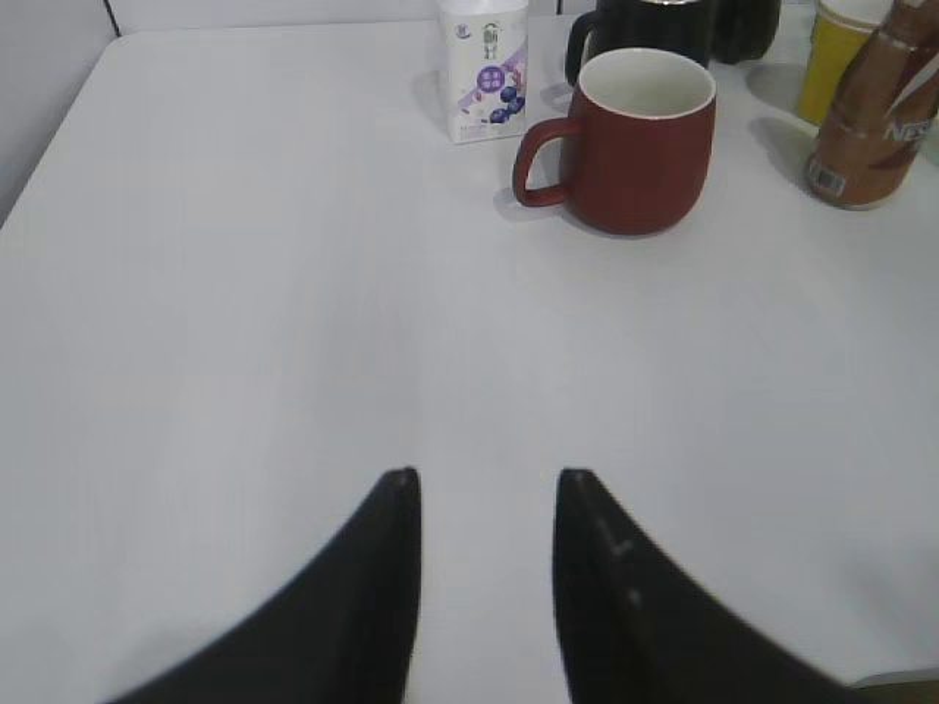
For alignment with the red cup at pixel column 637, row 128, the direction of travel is right.
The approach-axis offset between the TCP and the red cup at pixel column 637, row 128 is 0.30 metres.
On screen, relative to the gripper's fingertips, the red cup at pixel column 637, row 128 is higher.
